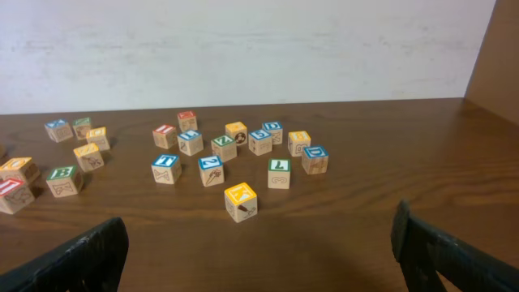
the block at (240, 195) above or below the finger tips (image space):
Above
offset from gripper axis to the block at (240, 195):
Left by 2.1 cm, then down by 11.0 cm
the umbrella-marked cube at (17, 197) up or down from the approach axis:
Down
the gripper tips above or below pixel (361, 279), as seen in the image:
Above
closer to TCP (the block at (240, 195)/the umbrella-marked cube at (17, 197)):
The block
